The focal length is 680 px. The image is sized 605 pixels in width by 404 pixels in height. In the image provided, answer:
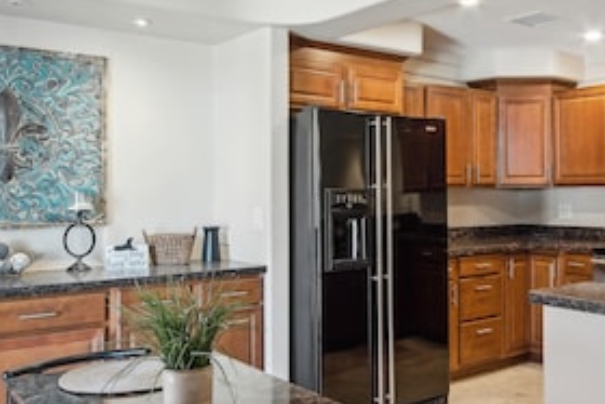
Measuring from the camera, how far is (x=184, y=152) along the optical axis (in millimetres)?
4378

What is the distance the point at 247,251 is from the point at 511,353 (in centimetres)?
229

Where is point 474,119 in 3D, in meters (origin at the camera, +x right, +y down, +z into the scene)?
(1.36, -0.65, 5.20)

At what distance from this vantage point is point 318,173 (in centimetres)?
384

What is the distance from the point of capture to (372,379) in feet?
13.0

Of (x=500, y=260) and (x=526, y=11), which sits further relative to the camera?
(x=500, y=260)

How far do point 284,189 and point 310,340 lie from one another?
0.87 metres

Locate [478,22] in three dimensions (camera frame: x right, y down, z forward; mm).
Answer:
(1155, -1175, 4304)

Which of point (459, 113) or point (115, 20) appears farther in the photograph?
point (459, 113)

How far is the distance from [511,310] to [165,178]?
269 cm

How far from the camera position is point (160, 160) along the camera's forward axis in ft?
14.1

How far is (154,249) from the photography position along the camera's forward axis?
4.19 m

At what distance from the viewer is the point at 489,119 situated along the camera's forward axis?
529 cm

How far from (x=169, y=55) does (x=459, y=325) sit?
8.59 ft

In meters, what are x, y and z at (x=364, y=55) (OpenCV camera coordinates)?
(0.42, -0.95, 4.41)

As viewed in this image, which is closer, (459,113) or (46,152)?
(46,152)

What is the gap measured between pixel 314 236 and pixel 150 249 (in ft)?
3.18

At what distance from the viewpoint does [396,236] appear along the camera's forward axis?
406 cm

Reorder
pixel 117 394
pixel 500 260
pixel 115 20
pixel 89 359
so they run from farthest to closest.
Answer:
pixel 500 260 > pixel 115 20 > pixel 89 359 > pixel 117 394

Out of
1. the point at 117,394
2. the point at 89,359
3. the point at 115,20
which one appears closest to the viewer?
the point at 117,394

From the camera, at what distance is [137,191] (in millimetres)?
4236

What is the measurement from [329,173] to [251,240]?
0.63m

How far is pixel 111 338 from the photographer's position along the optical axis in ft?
11.6
